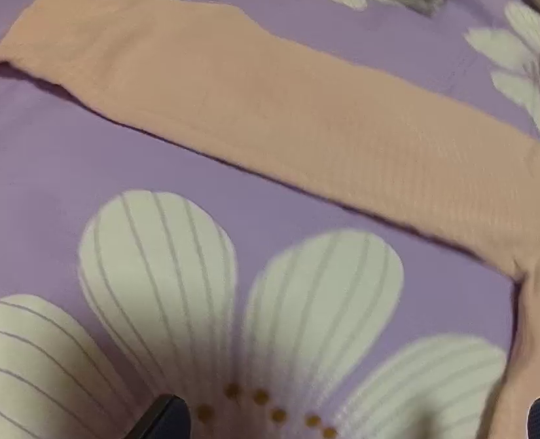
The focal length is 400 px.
**Question:** Guess how far the purple flowered bedspread near <36, 173> is from the lens.
**Answer:** 15.6 cm

**Question:** Next: depth of the spot at pixel <386, 227> minus depth of the spot at pixel <169, 230>.
**Answer:** 3.1 cm

**Question:** does the camera sit more than 7 cm from the spot at pixel <156, 183>
**Answer:** Yes

